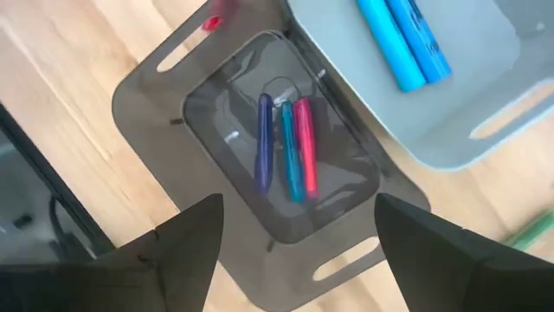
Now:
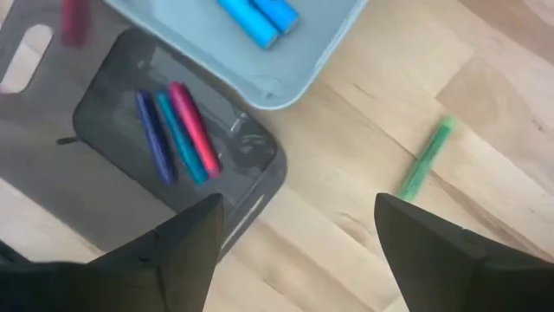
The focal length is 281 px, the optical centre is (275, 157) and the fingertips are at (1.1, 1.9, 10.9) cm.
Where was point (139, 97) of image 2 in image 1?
[263, 102]
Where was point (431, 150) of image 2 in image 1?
[533, 232]
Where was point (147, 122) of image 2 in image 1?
[263, 129]
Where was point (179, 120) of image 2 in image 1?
[296, 136]
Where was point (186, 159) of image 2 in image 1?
[291, 175]
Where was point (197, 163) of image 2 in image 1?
[299, 182]
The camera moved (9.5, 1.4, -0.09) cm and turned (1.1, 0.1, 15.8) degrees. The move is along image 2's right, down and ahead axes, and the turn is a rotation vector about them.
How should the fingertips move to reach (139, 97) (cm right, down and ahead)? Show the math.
Same point in image 1: (263, 102)
Lens distortion: small
Corrected for the turn = (263, 102) rotated by (-1.1, -0.1, -15.8) degrees = (249, 113)
Shift in x = 249 - 139 = 110 px
Pixels from centre = 249 - 275 = -26 px
Depth = (focal length * move right - pixels from centre * move ahead) / shift = (281 * 9.5 - (-26) * (-0.09)) / 110 = (2669.5 - 2.34) / 110 = 2667.16 / 110 = 24.2 cm
Right of the camera = (x - centre x) * depth / focal length = (139 - 275) * 24.2 / 281 = -11.7 cm
Down from the camera = (y - centre y) * depth / focal length = (97 - 157) * 24.2 / 281 = -5.2 cm
Offset = (right, down, depth) - fingertips = (-11.7, -5.2, 24.2) - (1.1, 1.9, 10.9) = (-12.8, -7.1, 13.3) cm
Between the fingers? no
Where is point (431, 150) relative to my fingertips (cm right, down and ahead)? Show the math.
Same point in image 1: (533, 232)
Lens distortion: small
Corrected for the turn = (533, 232) rotated by (-1.1, -0.1, -15.8) degrees = (544, 164)
Shift in x = 544 - 431 = 113 px
Pixels from centre = 544 - 275 = 269 px
Depth = (focal length * move right - pixels from centre * move ahead) / shift = (281 * 9.5 - 269 * (-0.09)) / 113 = (2669.5 - (-24.21)) / 113 = 2693.71 / 113 = 23.8 cm
Right of the camera ~ 13.4 cm
Down from the camera ~ -0.6 cm
Offset = (right, down, depth) - fingertips = (13.4, -0.6, 23.8) - (1.1, 1.9, 10.9) = (12.3, -2.5, 12.9) cm
Between the fingers? no
